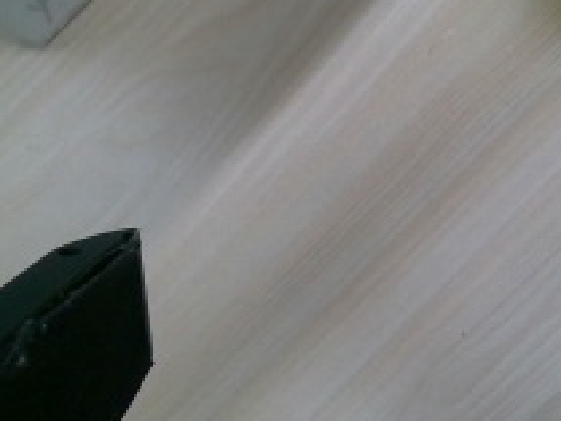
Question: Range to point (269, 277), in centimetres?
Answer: The camera is 25.1 centimetres from point (269, 277).

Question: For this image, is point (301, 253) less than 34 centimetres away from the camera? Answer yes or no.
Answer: Yes

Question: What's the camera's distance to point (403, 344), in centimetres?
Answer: That's 23.9 centimetres.

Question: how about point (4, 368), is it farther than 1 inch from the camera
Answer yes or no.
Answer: Yes

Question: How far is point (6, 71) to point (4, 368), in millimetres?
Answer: I get 240 millimetres.

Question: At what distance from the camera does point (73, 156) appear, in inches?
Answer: Close to 10.6 inches.

